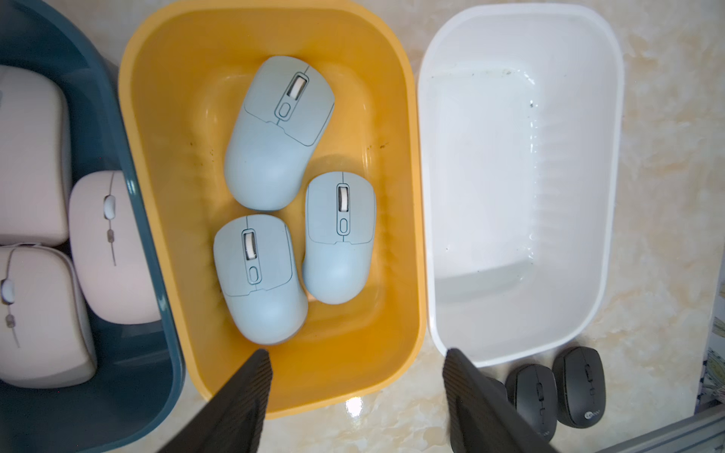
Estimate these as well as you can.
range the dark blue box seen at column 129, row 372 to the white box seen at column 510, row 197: 37 centimeters
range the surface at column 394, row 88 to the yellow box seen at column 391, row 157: 5 centimeters
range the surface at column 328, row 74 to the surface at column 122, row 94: 13 centimeters
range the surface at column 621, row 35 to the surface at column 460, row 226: 24 centimeters
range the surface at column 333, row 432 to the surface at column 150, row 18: 34 centimeters
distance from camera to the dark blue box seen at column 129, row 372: 21 centimeters
